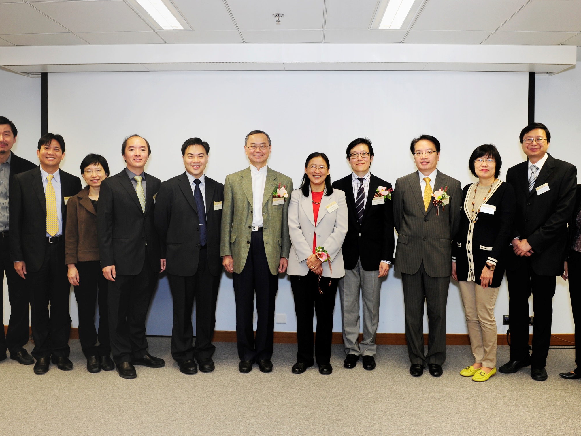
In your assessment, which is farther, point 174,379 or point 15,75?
point 15,75

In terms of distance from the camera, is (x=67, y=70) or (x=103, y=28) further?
(x=67, y=70)

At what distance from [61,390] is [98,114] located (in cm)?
279

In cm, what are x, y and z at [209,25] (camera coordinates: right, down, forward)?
(-71, -170, 363)

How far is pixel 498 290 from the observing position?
330cm

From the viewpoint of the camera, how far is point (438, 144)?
137 inches

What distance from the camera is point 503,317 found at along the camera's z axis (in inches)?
170

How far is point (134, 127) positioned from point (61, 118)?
2.68ft

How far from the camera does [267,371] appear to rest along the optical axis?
3.50 m

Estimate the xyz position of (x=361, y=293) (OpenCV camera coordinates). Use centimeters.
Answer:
(73, 77, 422)

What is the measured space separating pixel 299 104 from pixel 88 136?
232cm

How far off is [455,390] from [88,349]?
3073 millimetres

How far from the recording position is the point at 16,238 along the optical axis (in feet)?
11.3

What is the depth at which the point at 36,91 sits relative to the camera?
4.63 metres

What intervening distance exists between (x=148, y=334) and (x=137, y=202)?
1.77 meters

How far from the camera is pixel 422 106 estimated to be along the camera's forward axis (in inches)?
170

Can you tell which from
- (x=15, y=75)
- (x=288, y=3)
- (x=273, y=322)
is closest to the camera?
(x=288, y=3)

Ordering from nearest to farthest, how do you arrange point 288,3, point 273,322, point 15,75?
point 288,3 < point 273,322 < point 15,75

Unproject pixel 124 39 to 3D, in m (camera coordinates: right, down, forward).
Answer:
(-1.61, -1.73, 4.00)

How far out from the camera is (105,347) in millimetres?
3614

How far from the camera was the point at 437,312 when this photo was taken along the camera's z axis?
3469mm

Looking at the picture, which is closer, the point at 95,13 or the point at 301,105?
the point at 95,13

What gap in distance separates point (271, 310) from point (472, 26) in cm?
303
